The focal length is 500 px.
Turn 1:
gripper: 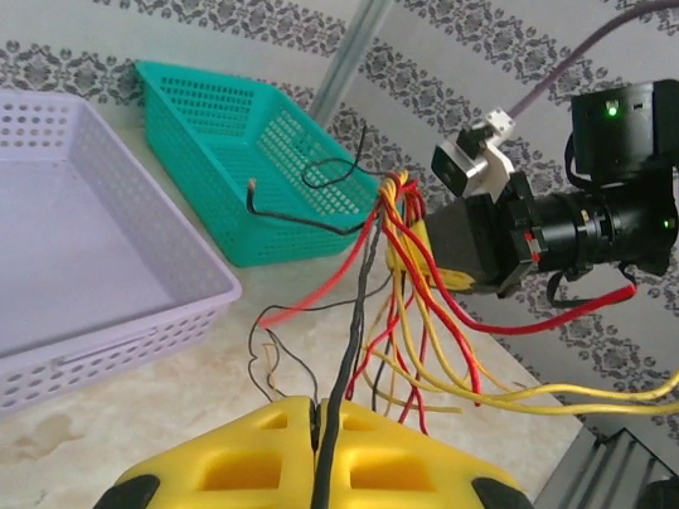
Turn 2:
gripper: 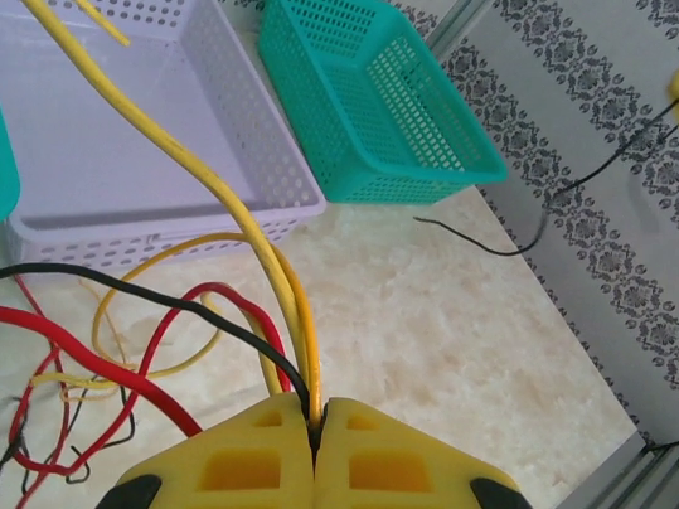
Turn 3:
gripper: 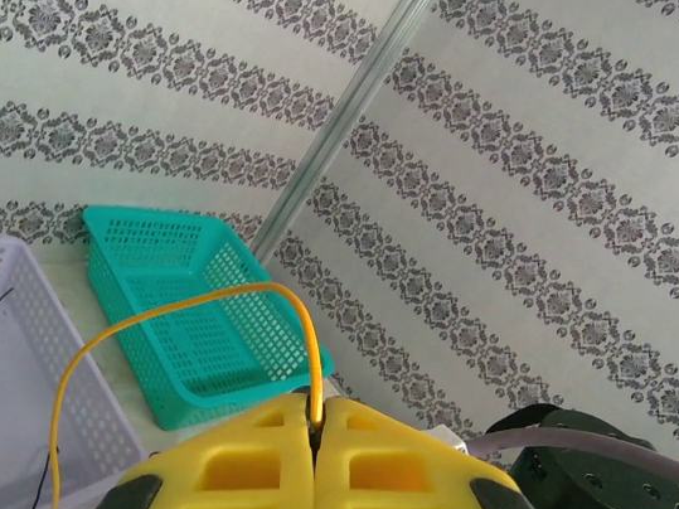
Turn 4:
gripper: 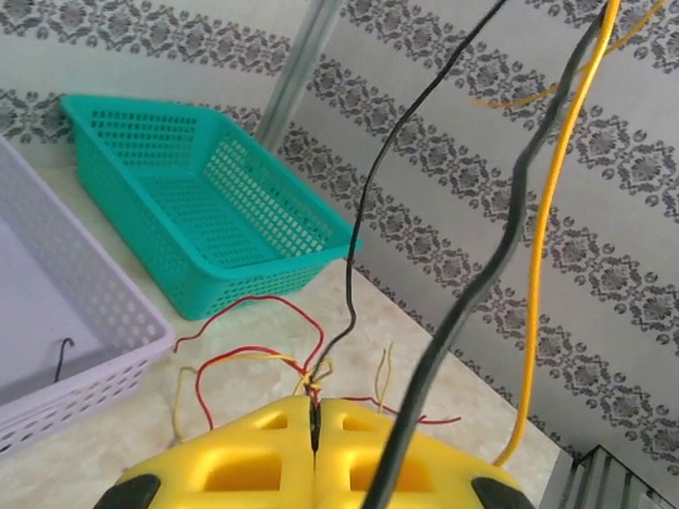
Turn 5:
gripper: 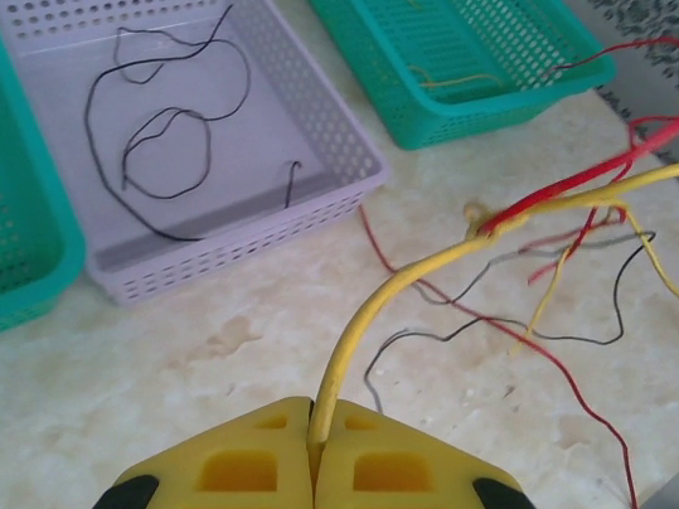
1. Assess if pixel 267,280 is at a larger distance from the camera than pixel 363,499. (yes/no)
yes
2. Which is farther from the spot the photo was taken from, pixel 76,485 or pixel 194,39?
pixel 194,39
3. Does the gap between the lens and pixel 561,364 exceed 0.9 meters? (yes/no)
no
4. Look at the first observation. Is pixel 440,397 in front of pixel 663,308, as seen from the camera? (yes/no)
yes
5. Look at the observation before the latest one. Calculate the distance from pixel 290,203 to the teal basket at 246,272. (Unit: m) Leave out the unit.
0.241
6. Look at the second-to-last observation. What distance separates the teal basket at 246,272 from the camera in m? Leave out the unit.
0.475
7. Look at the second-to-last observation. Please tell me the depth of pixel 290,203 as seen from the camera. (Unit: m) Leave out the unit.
0.698
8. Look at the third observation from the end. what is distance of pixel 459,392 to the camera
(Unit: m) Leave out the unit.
0.811
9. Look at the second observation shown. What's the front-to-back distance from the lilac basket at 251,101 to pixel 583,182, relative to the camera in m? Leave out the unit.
0.264
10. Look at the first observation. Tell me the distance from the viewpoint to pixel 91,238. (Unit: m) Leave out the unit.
0.506
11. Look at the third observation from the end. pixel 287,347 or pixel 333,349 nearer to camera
pixel 287,347
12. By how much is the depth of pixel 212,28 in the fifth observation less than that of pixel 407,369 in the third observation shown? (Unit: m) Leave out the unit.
0.294
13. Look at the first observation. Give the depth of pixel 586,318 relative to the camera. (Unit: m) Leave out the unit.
0.741
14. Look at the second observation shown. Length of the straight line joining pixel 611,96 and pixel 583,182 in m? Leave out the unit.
0.127
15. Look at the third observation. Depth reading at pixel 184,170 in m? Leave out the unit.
0.755
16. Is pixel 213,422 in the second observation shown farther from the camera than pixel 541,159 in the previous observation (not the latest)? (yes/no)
no
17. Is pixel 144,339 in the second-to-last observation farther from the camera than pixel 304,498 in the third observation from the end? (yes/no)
yes
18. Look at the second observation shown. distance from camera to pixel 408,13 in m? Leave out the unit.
0.823
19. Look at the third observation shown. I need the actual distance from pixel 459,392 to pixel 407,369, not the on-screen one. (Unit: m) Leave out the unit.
0.094
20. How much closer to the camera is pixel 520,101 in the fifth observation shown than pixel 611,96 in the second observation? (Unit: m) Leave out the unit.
0.245
